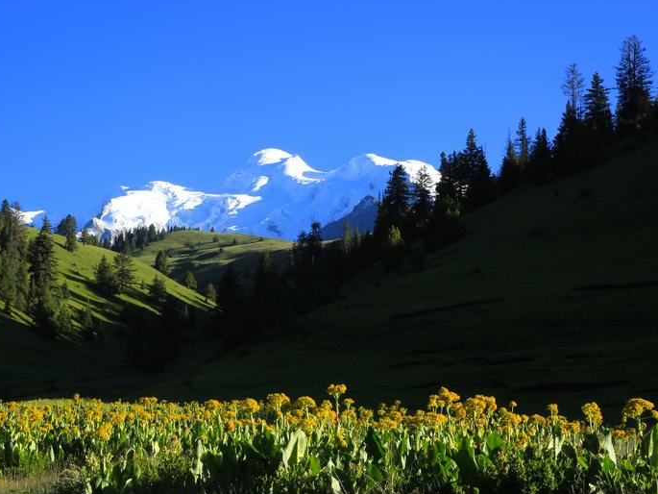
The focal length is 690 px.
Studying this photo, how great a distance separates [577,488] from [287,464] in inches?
115

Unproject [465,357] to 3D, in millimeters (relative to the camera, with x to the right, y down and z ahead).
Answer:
(9183, 7477, 47646)

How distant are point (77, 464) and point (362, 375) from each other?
120 ft

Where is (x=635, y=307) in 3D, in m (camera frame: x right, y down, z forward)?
(22.20, 4.39, 52.31)

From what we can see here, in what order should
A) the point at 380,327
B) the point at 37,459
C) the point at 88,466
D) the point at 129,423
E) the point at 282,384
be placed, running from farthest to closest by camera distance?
1. the point at 380,327
2. the point at 282,384
3. the point at 129,423
4. the point at 37,459
5. the point at 88,466

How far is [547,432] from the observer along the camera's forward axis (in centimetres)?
1146

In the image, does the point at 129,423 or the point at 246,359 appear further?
the point at 246,359

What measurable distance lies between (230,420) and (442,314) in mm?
50992

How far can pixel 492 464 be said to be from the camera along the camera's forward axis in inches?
279

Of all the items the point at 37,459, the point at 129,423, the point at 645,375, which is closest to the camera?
the point at 37,459

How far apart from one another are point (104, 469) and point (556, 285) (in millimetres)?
59366

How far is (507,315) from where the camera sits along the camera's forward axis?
56.2 metres

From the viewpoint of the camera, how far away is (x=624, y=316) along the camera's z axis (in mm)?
50772

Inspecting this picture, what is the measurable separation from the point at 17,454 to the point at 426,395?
28824mm

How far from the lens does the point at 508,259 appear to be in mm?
77758

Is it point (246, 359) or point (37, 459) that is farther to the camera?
point (246, 359)

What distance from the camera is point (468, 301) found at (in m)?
63.0

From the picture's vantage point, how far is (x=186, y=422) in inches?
574

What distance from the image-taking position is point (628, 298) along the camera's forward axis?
54.8m

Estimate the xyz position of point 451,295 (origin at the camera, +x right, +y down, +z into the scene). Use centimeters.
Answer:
(1170, 467, 6728)

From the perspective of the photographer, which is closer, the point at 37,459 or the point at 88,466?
the point at 88,466

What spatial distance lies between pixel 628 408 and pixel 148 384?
197ft

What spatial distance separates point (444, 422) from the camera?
424 inches
